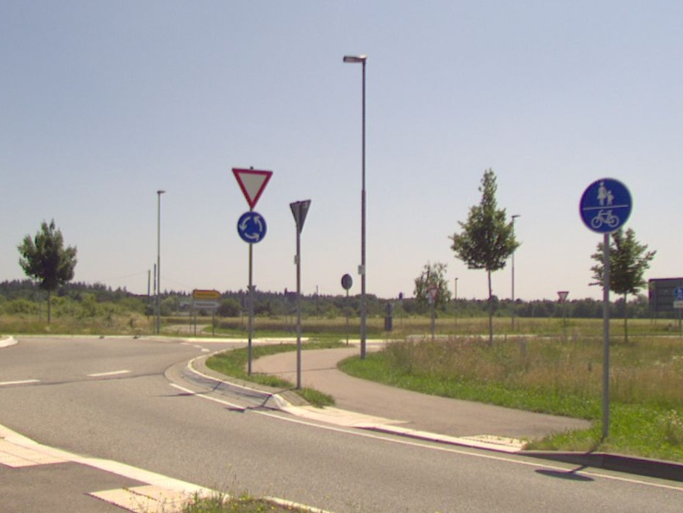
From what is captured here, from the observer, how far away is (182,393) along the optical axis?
45.5 ft

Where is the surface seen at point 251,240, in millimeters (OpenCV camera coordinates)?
(-1685, -282, 15187)

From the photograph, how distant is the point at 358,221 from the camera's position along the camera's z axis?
22.4m

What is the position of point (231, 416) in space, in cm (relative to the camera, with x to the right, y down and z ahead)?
(-153, 214, 1124)

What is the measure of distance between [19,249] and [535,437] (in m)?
46.4

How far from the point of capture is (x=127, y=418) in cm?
1050

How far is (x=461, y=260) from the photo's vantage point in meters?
25.7

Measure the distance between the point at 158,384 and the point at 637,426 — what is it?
859 cm

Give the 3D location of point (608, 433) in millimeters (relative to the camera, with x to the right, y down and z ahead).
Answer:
(3108, 2029, 10095)

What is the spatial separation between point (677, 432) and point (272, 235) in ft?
26.7

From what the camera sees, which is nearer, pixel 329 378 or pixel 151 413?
pixel 151 413

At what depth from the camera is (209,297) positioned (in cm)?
3715

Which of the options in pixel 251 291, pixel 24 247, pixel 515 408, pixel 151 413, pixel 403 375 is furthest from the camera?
pixel 24 247

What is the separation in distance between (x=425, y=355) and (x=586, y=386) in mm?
4569

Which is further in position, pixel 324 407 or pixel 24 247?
pixel 24 247

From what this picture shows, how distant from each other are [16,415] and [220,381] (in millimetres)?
4547

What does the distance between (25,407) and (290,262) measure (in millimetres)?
4650

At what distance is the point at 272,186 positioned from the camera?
15506 mm

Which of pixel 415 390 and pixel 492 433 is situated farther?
pixel 415 390

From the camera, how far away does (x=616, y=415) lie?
39.0 ft

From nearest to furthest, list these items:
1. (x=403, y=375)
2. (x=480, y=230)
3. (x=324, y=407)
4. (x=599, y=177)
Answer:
(x=599, y=177) < (x=324, y=407) < (x=403, y=375) < (x=480, y=230)

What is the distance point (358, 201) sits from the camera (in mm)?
22446

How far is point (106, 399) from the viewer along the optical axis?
1275 cm
